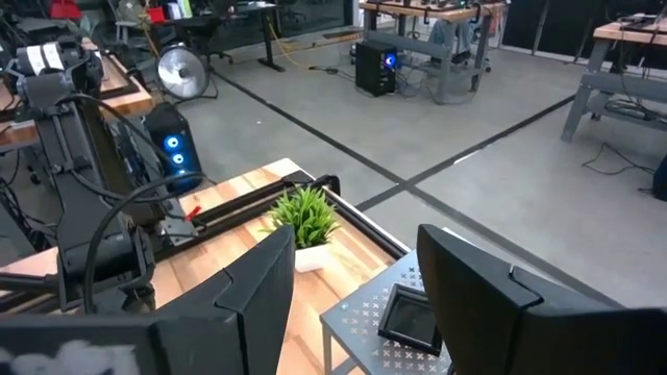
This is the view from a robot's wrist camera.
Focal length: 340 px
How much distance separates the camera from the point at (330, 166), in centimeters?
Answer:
254.5 centimeters
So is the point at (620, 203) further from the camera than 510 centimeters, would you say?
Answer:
No
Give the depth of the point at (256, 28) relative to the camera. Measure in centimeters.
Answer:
485.3 centimeters
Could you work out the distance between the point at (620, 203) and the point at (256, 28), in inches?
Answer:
182.2 inches
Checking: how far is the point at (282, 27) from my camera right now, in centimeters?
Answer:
517.1 centimeters
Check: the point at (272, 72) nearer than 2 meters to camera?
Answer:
No
